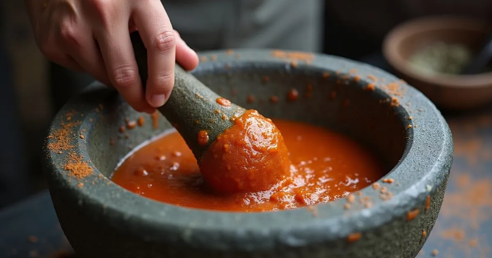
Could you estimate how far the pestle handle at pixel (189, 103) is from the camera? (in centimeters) 57.1 cm.
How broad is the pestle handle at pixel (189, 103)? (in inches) 1.4 in.
